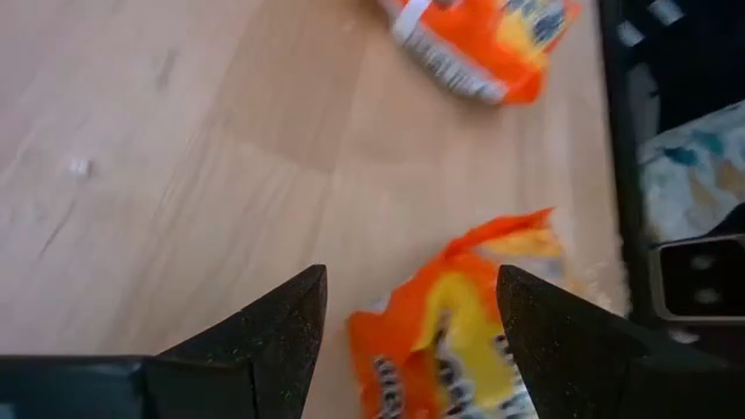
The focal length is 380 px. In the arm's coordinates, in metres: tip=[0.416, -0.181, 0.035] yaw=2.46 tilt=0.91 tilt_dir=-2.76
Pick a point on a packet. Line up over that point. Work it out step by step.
Packet: at (435, 368)
Spot straight below the gripper: (394, 284)
Offset right in the picture ≈ 0.008 m
Offset up in the picture ≈ -0.024 m
Picture right, in the arm's axes = (cos(yaw), sin(yaw)) = (cos(2.46), sin(2.46)) = (-0.777, 0.630)
Picture up, in the arm's axes = (-sin(yaw), cos(yaw)) = (-0.630, -0.777)
Move = offset right · picture right + offset up · picture up = 0.008 · (-0.777, 0.630) + (-0.024) · (-0.630, -0.777) = (0.009, 0.024) m
Goal = tip + move = (0.416, -0.181) + (0.009, 0.024) = (0.425, -0.157) m
Length of the move = √(0.009² + 0.024²) = 0.026 m
Lined up before moving (within 0.02 m)? 0.026 ≥ 0.02, so no
